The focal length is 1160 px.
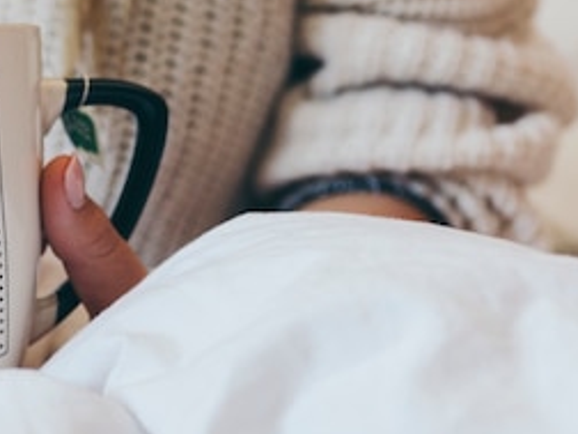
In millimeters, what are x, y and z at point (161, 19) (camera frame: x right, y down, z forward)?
(-70, -108, 636)

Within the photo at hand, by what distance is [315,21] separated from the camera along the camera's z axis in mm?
682

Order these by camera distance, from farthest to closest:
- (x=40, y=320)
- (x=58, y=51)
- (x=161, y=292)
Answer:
(x=58, y=51)
(x=40, y=320)
(x=161, y=292)

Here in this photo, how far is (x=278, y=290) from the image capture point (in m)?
0.29

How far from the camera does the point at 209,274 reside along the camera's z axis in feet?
1.05

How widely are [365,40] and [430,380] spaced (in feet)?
1.37

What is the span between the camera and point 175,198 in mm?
679

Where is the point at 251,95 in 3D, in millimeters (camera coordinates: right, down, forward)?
(-22, -71, 679)

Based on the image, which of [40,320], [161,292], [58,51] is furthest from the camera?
[58,51]

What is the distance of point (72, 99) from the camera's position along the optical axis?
0.39 metres

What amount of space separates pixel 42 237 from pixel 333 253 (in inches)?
4.9

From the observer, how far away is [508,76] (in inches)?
26.3

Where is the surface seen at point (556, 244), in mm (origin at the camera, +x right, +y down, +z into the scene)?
(204, 21, 935)

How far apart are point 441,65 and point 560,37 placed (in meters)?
0.62

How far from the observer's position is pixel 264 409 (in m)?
0.27

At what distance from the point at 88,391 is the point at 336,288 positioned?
0.07m

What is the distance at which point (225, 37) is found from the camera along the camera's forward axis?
651mm

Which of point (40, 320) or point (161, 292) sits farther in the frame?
point (40, 320)

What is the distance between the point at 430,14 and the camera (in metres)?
0.67

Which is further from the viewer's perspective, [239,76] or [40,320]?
[239,76]

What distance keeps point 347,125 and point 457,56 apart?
69mm

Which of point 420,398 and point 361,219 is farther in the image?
point 361,219
